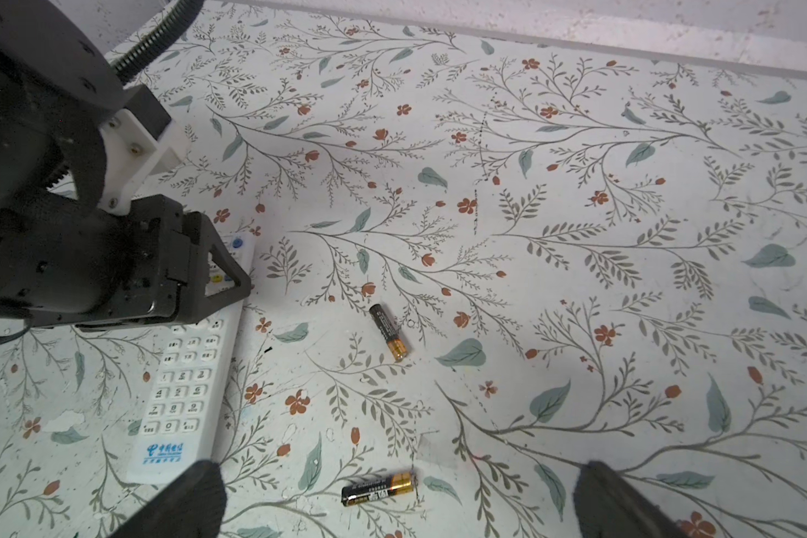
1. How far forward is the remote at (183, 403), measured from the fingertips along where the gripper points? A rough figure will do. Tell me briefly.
Looking down the gripper's axis, the fingertips are behind the remote at (183, 403) by 13 centimeters.
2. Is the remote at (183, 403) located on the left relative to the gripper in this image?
yes
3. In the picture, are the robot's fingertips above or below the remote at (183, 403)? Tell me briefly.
The robot's fingertips appear below the remote at (183, 403) in the picture.
